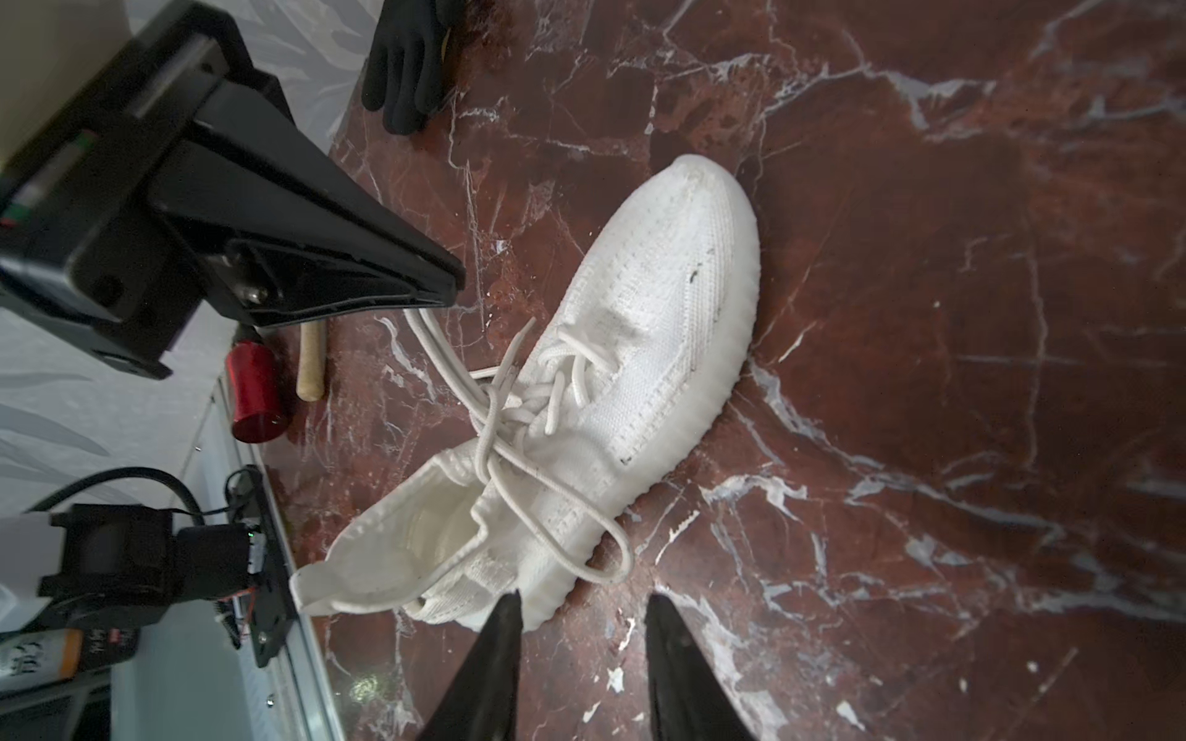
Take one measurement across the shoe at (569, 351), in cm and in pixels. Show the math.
Actual size ~ 20.3 cm
Endpoints: (453, 619), (641, 186)
Size in pixels = sqrt((641 - 453)**2 + (619 - 186)**2) = 472 px
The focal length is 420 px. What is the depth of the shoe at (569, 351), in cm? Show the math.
Depth = focal length * actual size / size in pixels = 420 * 20.3 / 472 = 18.1 cm
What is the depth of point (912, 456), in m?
0.15
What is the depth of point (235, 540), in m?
0.41
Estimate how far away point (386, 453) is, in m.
0.34
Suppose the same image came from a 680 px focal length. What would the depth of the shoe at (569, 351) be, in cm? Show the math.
Depth = focal length * actual size / size in pixels = 680 * 20.3 / 472 = 29.2 cm
